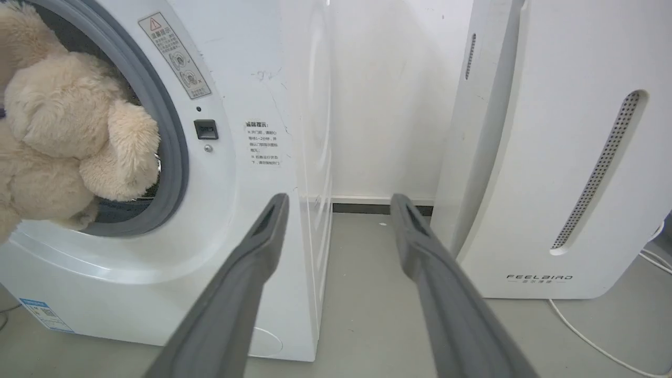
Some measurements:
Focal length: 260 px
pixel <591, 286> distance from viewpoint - 56.8 centimeters.
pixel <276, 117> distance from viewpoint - 25.1 centimeters.
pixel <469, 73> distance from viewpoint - 49.3 centimeters.
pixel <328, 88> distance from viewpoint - 63.4 centimeters.
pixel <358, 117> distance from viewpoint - 77.7 centimeters.
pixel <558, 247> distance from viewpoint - 51.5 centimeters.
